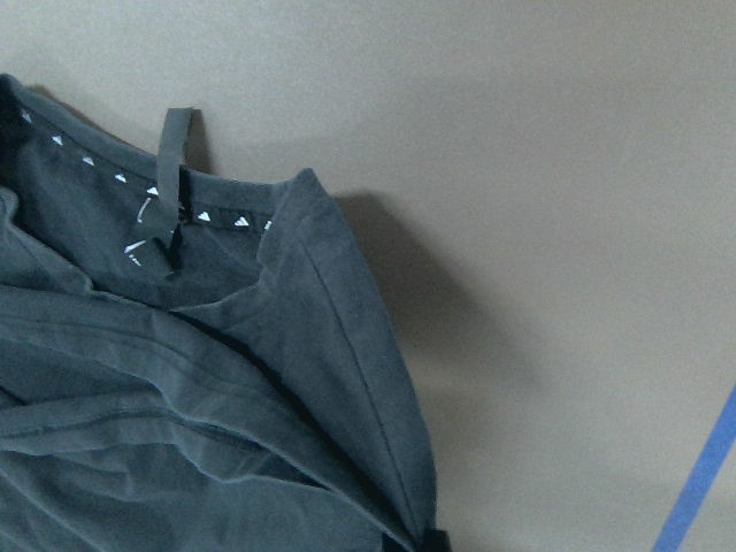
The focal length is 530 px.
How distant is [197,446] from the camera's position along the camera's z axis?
269 mm

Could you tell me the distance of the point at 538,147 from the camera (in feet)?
0.735

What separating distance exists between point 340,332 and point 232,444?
106 millimetres

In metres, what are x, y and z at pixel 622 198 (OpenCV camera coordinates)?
(0.105, -0.032, 0.221)

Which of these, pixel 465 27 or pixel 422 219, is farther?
pixel 422 219

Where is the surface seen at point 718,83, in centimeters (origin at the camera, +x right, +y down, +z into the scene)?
(13.3, -7.3, 20.2)

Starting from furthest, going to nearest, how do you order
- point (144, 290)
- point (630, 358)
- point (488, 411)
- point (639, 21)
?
point (144, 290)
point (488, 411)
point (630, 358)
point (639, 21)

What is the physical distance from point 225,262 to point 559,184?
0.531 ft

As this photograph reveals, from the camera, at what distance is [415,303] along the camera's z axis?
0.255 meters

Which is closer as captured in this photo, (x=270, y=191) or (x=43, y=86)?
(x=270, y=191)

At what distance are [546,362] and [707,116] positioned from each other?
0.120 meters

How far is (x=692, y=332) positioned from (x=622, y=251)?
47mm

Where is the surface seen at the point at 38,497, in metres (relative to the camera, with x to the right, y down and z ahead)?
(-0.201, 0.136, 0.321)

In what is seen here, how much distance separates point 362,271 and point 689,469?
18.0 cm

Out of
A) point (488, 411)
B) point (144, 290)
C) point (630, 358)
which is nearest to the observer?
point (630, 358)

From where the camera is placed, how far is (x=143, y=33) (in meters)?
0.255

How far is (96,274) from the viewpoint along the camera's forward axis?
28.7cm

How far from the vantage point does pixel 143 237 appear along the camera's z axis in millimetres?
273

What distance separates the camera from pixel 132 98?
265 mm

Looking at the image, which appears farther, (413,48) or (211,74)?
(211,74)

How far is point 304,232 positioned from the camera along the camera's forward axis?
0.208 m

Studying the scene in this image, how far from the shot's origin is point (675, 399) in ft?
0.775

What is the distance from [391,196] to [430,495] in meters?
0.131
